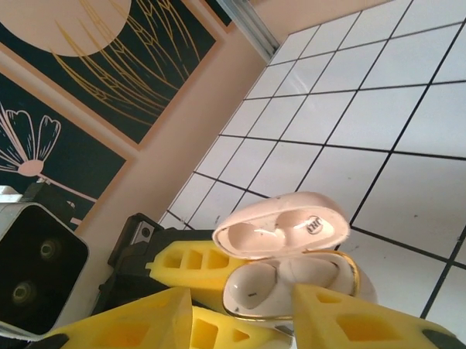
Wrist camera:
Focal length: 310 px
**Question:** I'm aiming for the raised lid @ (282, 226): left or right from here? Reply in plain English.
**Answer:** In the photo, the raised lid @ (282, 226) is found to the right of the gripper.

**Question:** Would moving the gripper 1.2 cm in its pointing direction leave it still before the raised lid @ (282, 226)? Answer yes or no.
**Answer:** Yes.

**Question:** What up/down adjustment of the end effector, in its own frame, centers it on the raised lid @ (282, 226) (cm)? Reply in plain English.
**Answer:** In the end effector frame, the vertical misalignment between the approach axis and the raised lid @ (282, 226) is 1.0 cm up.

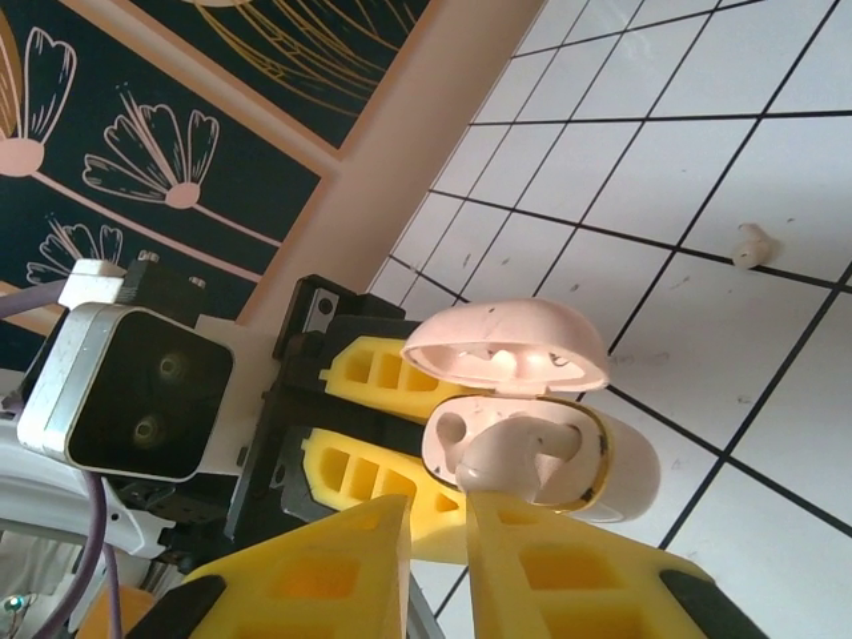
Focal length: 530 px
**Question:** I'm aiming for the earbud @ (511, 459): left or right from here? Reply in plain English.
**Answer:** In the photo, the earbud @ (511, 459) is found to the right of the gripper.

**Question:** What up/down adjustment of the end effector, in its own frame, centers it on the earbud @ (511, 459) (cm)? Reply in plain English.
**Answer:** In the end effector frame, the vertical misalignment between the approach axis and the earbud @ (511, 459) is 0.3 cm up.

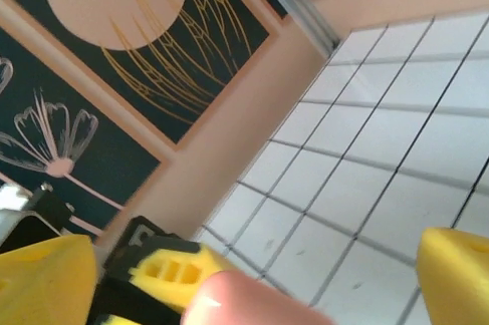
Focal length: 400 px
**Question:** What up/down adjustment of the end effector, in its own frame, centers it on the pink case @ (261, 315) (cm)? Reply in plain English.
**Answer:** In the end effector frame, the vertical misalignment between the approach axis and the pink case @ (261, 315) is 5.9 cm down.

